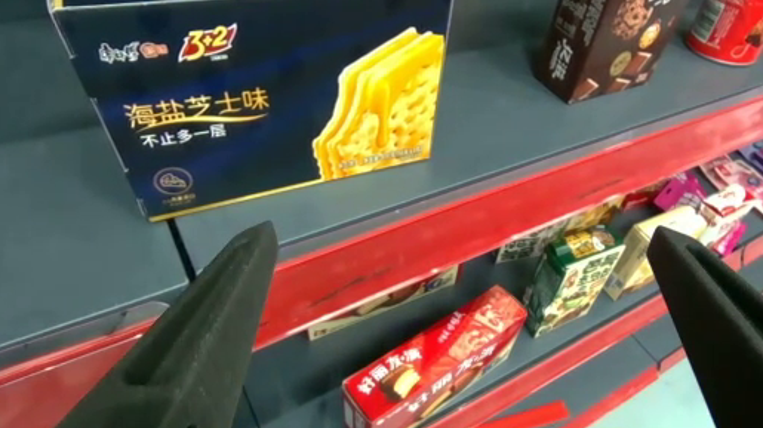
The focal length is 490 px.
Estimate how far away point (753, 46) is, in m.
0.402
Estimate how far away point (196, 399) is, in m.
0.078
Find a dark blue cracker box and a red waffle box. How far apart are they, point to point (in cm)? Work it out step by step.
Dark blue cracker box: at (261, 86), depth ≈ 21.6 cm
Red waffle box: at (396, 393), depth ≈ 52.0 cm
Difference across the image ≈ 22.8 cm
Depth difference = 52.0 − 21.6 = 30.4 cm
Total distance = √(difference across the image² + depth difference²) = √(22.8² + 30.4²) = 38.0 cm
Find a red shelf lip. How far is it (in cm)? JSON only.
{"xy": [21, 397], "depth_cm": 19.8}
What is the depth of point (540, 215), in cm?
32.6
